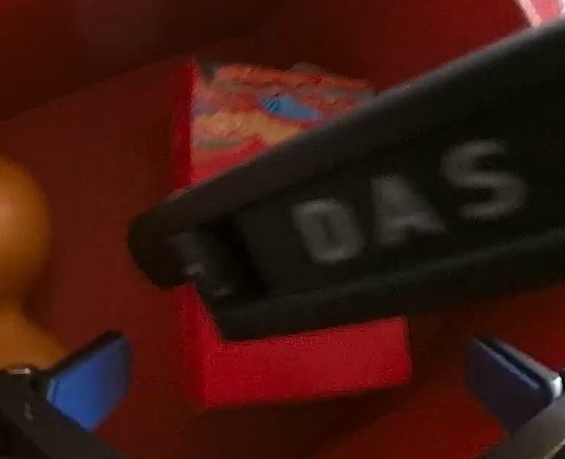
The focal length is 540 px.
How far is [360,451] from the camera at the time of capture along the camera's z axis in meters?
0.185

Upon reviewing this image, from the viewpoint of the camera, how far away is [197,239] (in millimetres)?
97

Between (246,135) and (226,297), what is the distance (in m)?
0.107

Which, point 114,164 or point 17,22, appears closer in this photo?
point 17,22

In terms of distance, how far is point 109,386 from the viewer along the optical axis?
121 mm

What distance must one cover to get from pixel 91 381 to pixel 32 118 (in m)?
0.138

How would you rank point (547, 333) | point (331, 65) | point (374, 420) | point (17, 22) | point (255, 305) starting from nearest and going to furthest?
point (255, 305)
point (17, 22)
point (547, 333)
point (374, 420)
point (331, 65)

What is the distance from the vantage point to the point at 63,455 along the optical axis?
68 millimetres

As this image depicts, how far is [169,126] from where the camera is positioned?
22.6 centimetres

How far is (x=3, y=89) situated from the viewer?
178mm

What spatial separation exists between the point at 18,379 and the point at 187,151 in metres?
0.118

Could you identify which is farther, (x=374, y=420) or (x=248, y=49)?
(x=248, y=49)

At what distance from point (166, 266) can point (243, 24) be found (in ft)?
0.556

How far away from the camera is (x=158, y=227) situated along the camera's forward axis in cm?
10.4

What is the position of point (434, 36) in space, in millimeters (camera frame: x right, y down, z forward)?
(56, -71, 184)

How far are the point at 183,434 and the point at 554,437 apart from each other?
15.7 cm

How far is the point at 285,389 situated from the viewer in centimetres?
17.3

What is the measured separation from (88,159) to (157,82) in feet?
0.159

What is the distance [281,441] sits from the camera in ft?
0.686

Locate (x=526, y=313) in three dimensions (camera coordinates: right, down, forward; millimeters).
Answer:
(92, 33, 189)

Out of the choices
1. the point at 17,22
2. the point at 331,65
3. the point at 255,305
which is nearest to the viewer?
the point at 255,305

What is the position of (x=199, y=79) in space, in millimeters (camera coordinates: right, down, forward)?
(-31, -56, 196)

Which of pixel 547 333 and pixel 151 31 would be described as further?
pixel 151 31
